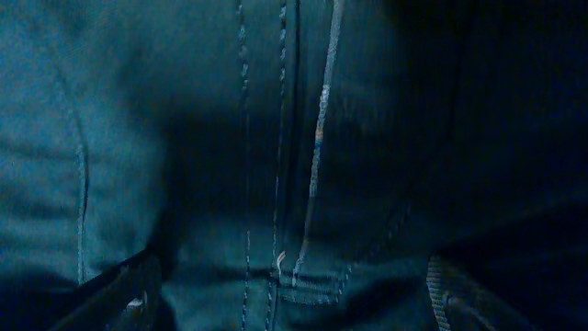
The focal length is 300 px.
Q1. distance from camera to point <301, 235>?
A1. approx. 9.6 centimeters

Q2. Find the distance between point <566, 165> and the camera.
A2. approx. 8.5 centimeters

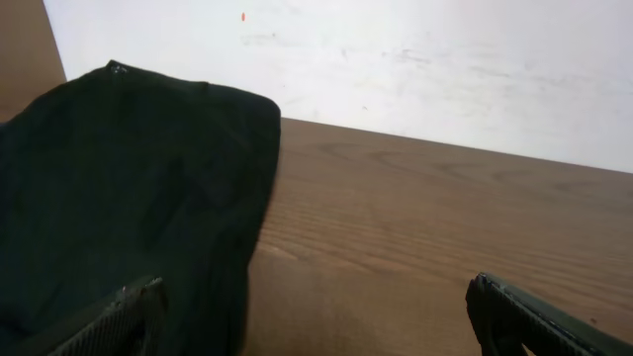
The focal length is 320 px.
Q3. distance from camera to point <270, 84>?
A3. approx. 58.6 centimeters

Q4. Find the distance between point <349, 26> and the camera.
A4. approx. 52.3 centimeters

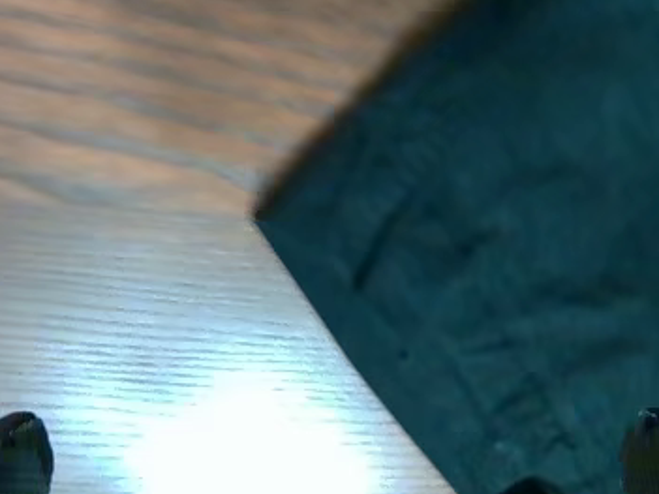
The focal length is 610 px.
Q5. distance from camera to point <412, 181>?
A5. approx. 22.9 centimeters

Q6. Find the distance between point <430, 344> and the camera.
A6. approx. 24.3 centimeters

